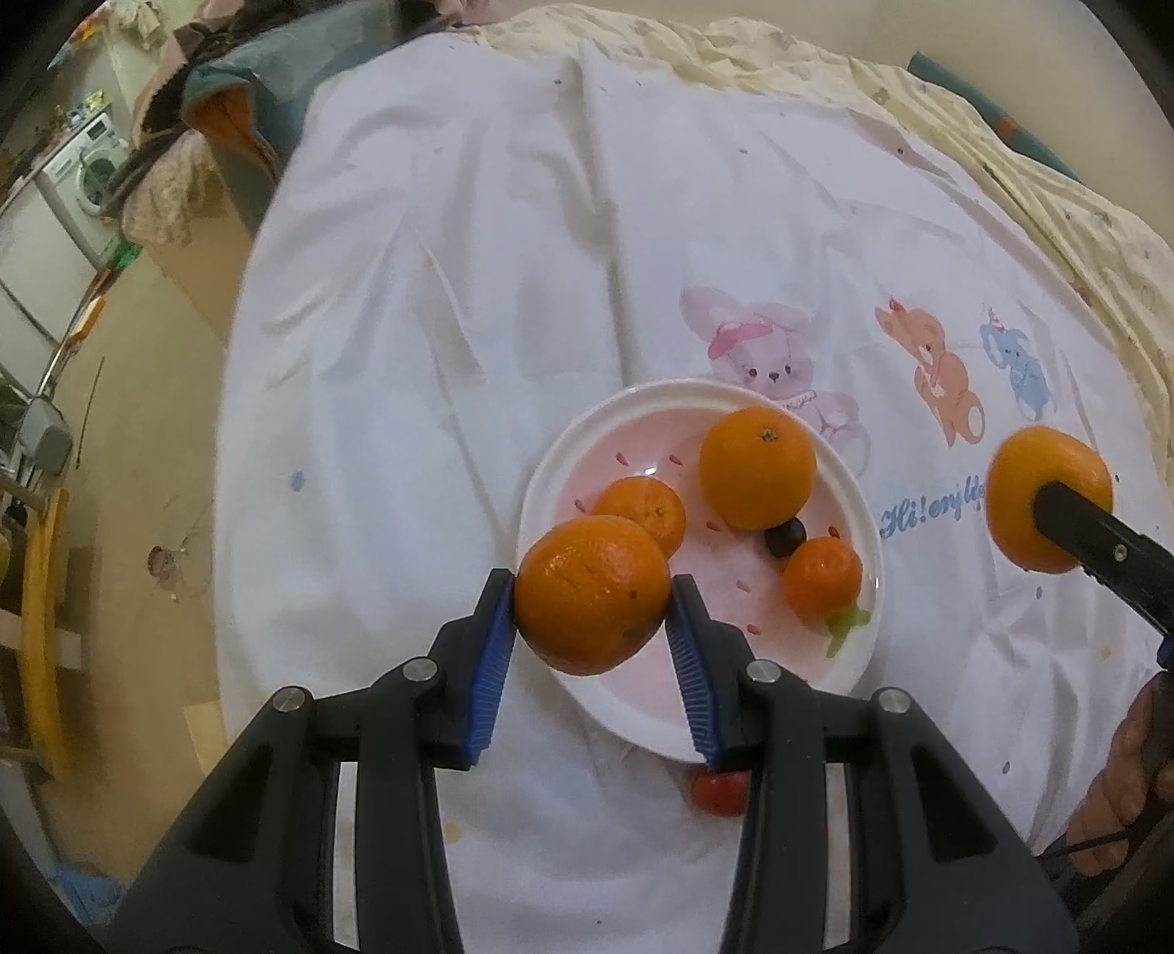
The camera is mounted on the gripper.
**Question:** To reach the plate at (650, 428), which vertical direction in the picture must the small orange at (593, 584) travel?
**Answer:** Up

**Question:** Seen from the camera, does the plate at (650, 428) appear farther or closer than the small orange at (593, 584)?
**Answer:** Farther

**Question:** Is the small orange at (593, 584) skinnier than 7 cm?
**Answer:** Yes

